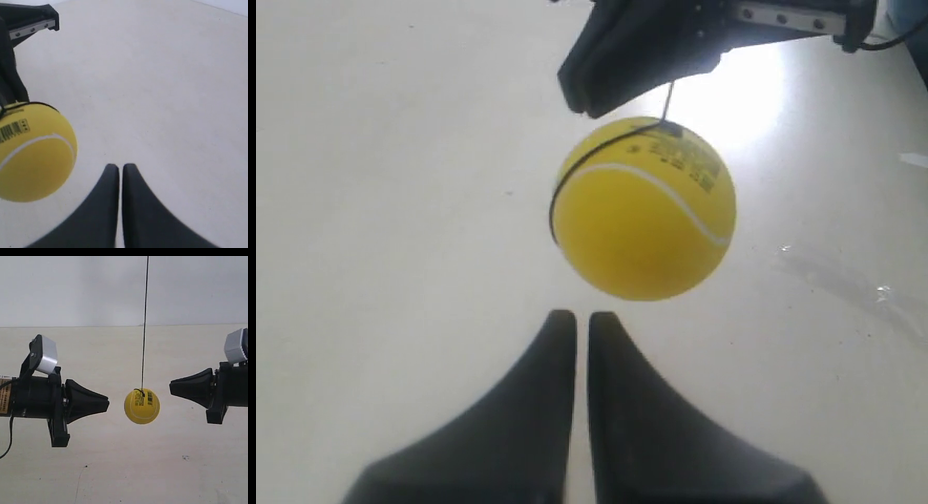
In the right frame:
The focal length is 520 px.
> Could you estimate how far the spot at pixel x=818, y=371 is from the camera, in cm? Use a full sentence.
The range from the camera to the spot at pixel x=818, y=371 is 27 centimeters.
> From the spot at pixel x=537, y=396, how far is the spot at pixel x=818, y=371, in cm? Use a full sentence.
The actual distance between the spot at pixel x=537, y=396 and the spot at pixel x=818, y=371 is close to 24 centimeters.
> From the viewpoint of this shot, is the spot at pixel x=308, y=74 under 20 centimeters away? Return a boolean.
False
